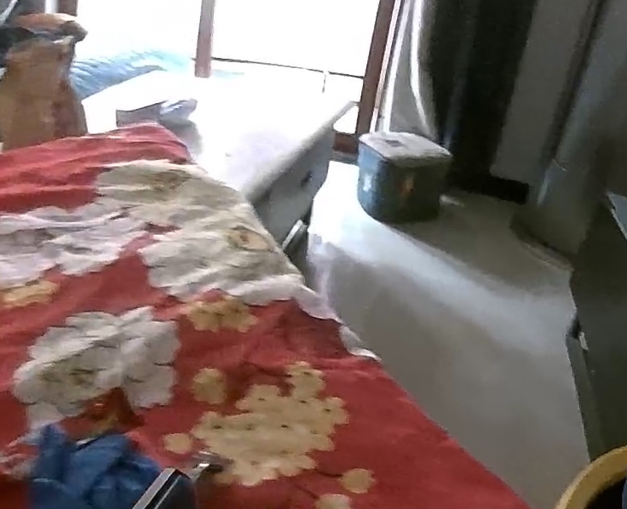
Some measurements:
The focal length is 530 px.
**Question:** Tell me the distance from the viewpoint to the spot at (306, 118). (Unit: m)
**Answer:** Maybe 1.33 metres.

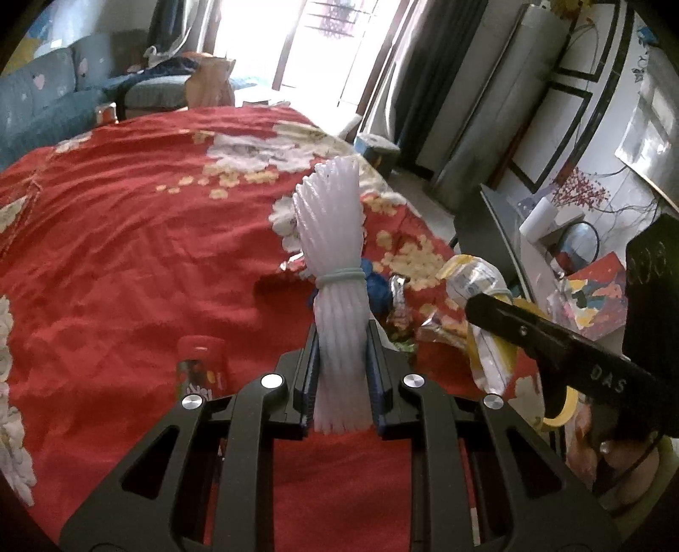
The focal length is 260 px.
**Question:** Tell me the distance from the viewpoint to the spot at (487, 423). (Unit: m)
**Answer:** Maybe 0.05 metres.

